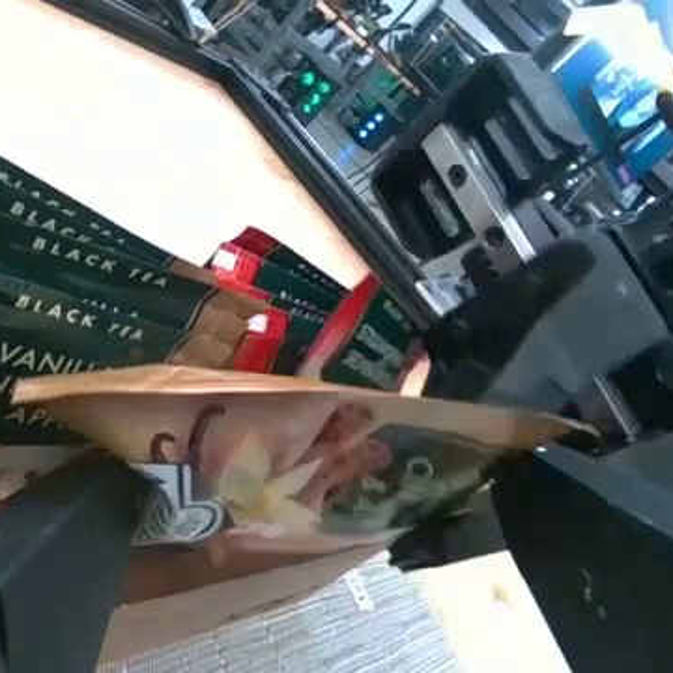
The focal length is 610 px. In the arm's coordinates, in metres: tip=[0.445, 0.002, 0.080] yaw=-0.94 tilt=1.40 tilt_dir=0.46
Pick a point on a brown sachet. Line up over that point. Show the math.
Brown sachet: pixel (286, 440)
Spot straight below the gripper: (53, 630)
Offset right in the image ≈ -0.016 m (measured in the arm's xy plane; from this camera angle, the point appears right of the landing spot)
Offset up in the image ≈ -0.015 m (measured in the arm's xy plane; from this camera angle, the point appears above the landing spot)
Image right, in the arm's axes = (cos(yaw), sin(yaw)) = (cos(-0.94), sin(-0.94)) = (0.590, -0.808)
Image up, in the arm's axes = (-sin(yaw), cos(yaw)) = (0.808, 0.590)
Move = offset right × image right + offset up × image up = -0.016 × (0.590, -0.808) + (-0.015) × (0.808, 0.590) = (-0.022, 0.004) m
Target = tip + move = (0.445, 0.002) + (-0.022, 0.004) = (0.423, 0.006) m
Length of the move = √((-0.022)² + 0.004²) = 0.022 m
Already lined up (within 0.02 m)? 0.022 ≥ 0.02, so no
